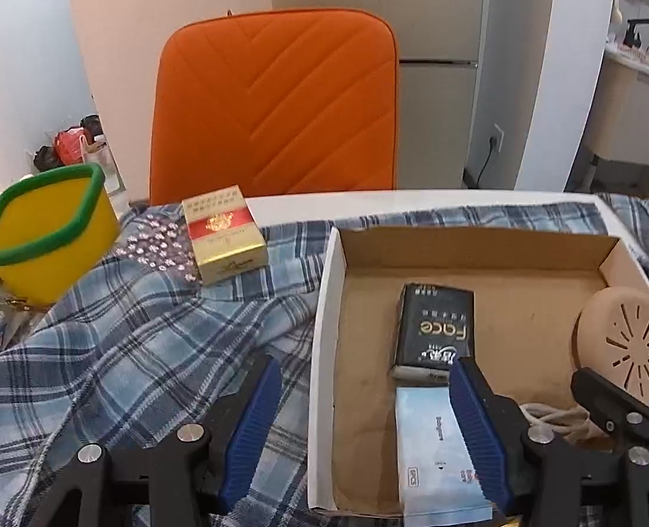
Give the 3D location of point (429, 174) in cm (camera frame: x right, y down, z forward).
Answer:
(31.0, -26.9, 103.1)

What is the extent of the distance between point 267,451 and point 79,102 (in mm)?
3228

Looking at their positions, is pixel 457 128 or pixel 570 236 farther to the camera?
pixel 457 128

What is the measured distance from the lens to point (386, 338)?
9.09 inches

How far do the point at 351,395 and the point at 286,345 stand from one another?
58 millimetres

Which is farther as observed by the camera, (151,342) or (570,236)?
(570,236)

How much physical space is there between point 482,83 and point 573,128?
46.4 cm

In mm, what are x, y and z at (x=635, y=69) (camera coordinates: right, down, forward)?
(1012, -668, 737)

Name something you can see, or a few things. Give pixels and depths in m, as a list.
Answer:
- pale blue pack (434, 454): 0.140 m
- plaid shirt (127, 347): 0.201 m
- black pack (434, 330): 0.208 m
- yellow tub (50, 242): 0.217 m

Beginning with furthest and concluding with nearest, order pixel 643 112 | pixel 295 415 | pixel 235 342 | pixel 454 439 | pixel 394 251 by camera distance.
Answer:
pixel 643 112 → pixel 394 251 → pixel 235 342 → pixel 295 415 → pixel 454 439

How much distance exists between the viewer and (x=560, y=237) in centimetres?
23.4

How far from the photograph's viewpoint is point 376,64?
316mm

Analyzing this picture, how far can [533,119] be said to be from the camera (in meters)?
0.95

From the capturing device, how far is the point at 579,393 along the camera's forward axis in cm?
13.0

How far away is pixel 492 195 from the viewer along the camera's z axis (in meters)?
0.35

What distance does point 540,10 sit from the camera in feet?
2.44

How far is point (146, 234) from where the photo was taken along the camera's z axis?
291 millimetres

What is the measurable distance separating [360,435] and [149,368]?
132 millimetres
